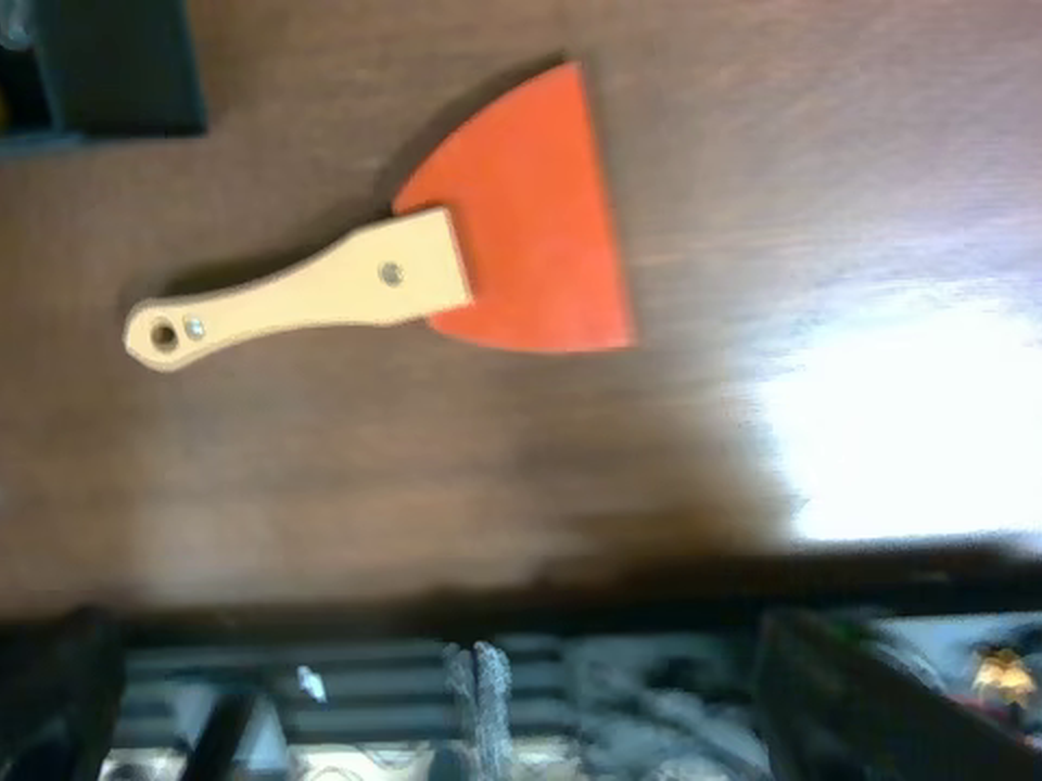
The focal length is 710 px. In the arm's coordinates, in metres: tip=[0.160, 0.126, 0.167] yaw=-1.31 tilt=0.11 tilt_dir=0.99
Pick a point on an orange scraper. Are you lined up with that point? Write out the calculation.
Orange scraper: pixel (493, 261)
Going straight down, the gripper lands at: (475, 324)
Offset right in the picture ~ 0.006 m
Offset up in the picture ~ 0.023 m
Picture right, in the arm's axes = (cos(yaw), sin(yaw)) = (cos(-1.31), sin(-1.31)) = (0.258, -0.966)
Picture up, in the arm's axes = (-sin(yaw), cos(yaw)) = (0.966, 0.258)
Move = offset right * picture right + offset up * picture up = 0.006 * (0.258, -0.966) + 0.023 * (0.966, 0.258) = (0.024, 0.000) m
Target = tip + move = (0.160, 0.126) + (0.024, 0.000) = (0.184, 0.126) m
Distance to move = sqrt(0.024**2 + 0.000**2) = 0.024 m
Lined up (within 0.02 m)? 0.024 >= 0.02, so no
